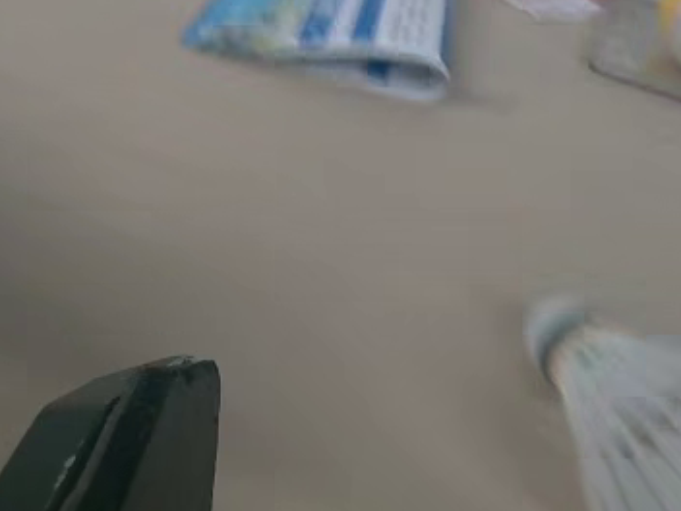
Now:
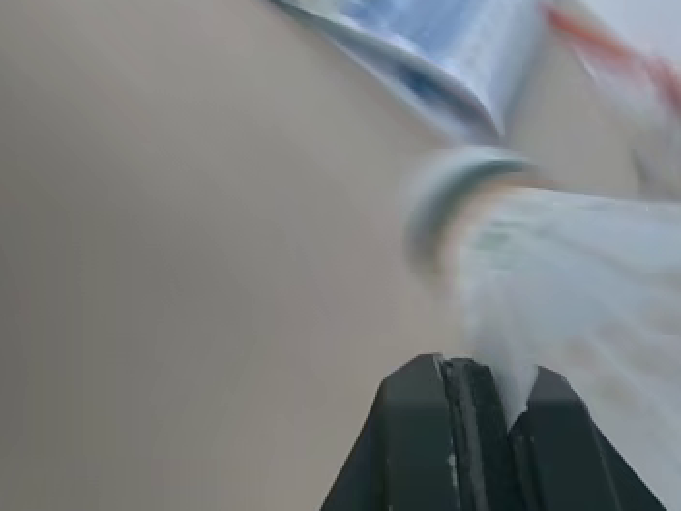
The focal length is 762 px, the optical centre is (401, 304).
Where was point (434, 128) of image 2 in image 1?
[409, 99]
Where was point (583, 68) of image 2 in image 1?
[523, 9]
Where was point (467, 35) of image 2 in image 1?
[408, 20]
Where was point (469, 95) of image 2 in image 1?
[426, 63]
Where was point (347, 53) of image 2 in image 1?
[317, 71]
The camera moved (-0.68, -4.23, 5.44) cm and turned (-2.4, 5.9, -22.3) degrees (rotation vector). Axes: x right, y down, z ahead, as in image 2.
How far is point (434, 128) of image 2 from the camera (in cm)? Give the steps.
In image 1: (409, 99)
Lens distortion: small
Without the rotation = (409, 99) rotated by (2.4, -5.9, 22.3) degrees = (416, 69)
Parallax in y = 69 - 128 = -59 px
Pixels from centre = 69 - 304 = -235 px
Depth = (focal length × move down - pixels from centre × move ahead) / parallax = (762 × (-4.23) - (-235) × 5.44) / (-59) = (-3223.26 - (-1278.4)) / (-59) = -1944.86 / (-59) = 33.0 cm
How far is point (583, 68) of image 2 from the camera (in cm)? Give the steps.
In image 1: (523, 9)
Lens distortion: small
Without the rotation = (523, 9) rotated by (2.4, -5.9, 22.3) degrees = (555, 32)
Parallax in y = 32 - 68 = -36 px
Pixels from centre = 32 - 304 = -272 px
Depth = (focal length × move down - pixels from centre × move ahead) / parallax = (762 × (-4.23) - (-272) × 5.44) / (-36) = (-3223.26 - (-1479.68)) / (-36) = -1743.58 / (-36) = 48.4 cm
